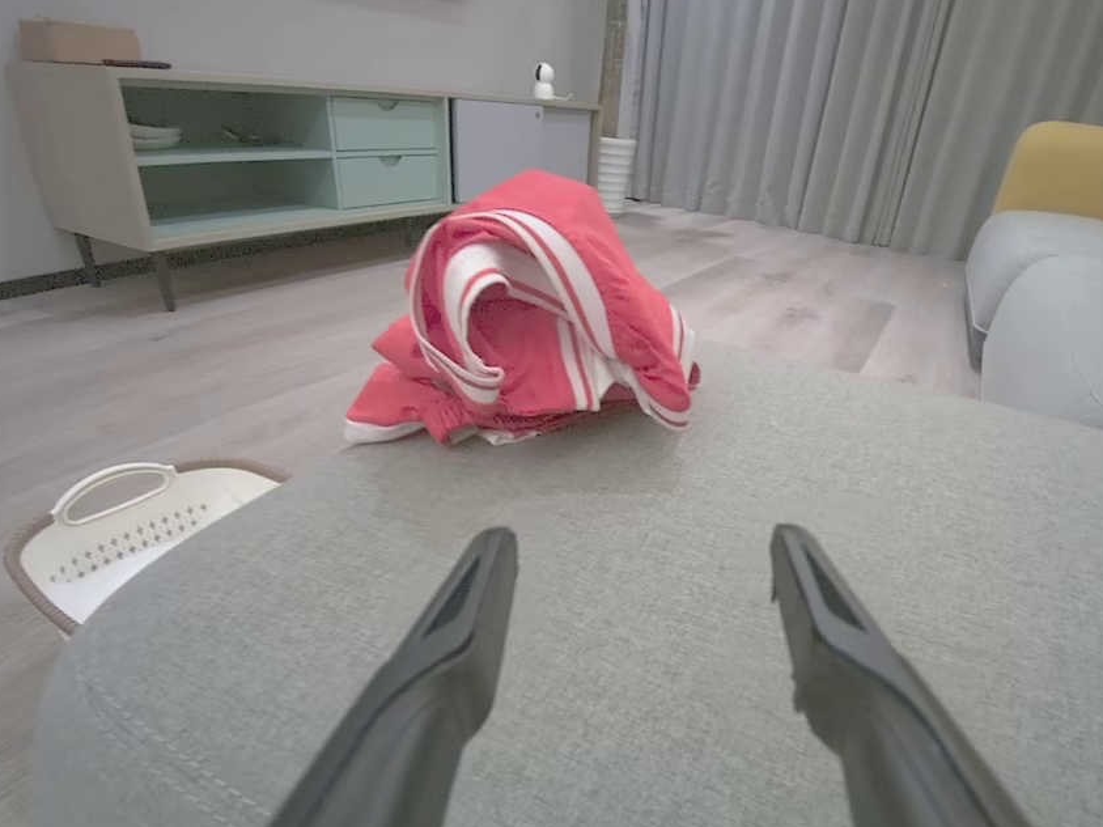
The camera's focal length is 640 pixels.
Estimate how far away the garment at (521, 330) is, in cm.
32.4
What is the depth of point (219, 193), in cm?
171.8
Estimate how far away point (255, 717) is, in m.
0.20
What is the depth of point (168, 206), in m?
1.61
